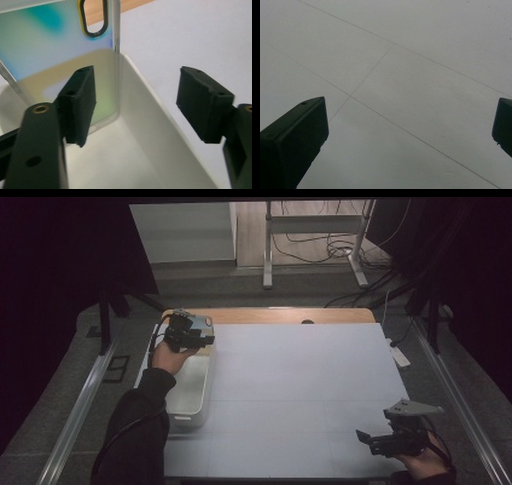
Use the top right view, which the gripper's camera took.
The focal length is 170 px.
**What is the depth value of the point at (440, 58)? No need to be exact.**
21 cm.

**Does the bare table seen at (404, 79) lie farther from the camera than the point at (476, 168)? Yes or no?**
Yes.

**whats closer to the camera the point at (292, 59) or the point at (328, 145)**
The point at (328, 145).

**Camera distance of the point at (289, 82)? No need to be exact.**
22 cm.

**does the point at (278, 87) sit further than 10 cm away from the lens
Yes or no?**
Yes.

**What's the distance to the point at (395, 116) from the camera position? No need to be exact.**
19 cm.

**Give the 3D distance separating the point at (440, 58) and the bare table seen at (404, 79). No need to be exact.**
5 cm.

